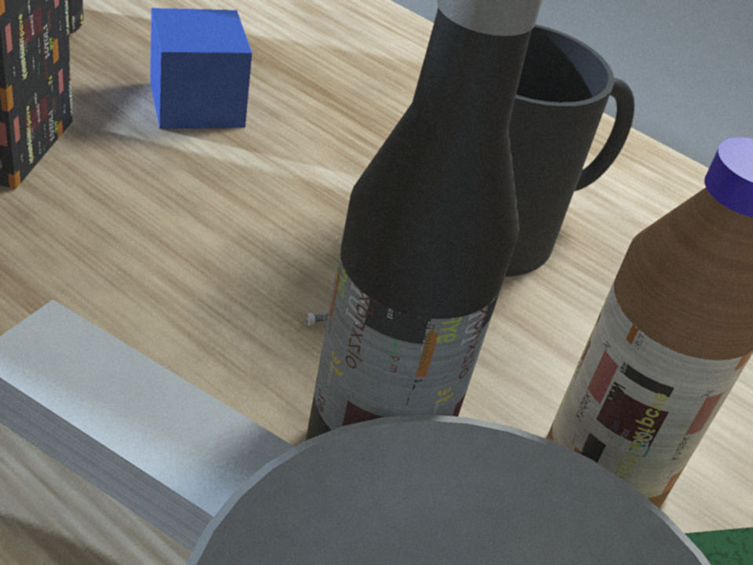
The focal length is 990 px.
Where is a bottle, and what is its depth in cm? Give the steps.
Position in the image: (429, 229)
Opposite edges: (348, 206), (517, 237)
Apparent size = √((517 − 348)² + (237 − 206)²) = 172 px
Actual size ≈ 5.8 cm
Distance from the camera = focal length × actual size ÷ apparent size = 990 × 5.8 ÷ 172 = 33.4 cm
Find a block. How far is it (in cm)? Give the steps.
Position in the image: (199, 68)
Opposite edges: (200, 128), (202, 8)
Apparent size = √((202 − 200)² + (128 − 8)²) = 120 px
Actual size ≈ 7.2 cm
Distance from the camera = focal length × actual size ÷ apparent size = 990 × 7.2 ÷ 120 = 59.4 cm
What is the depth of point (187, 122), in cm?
59.4
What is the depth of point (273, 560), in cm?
35.1
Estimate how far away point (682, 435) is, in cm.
39.6
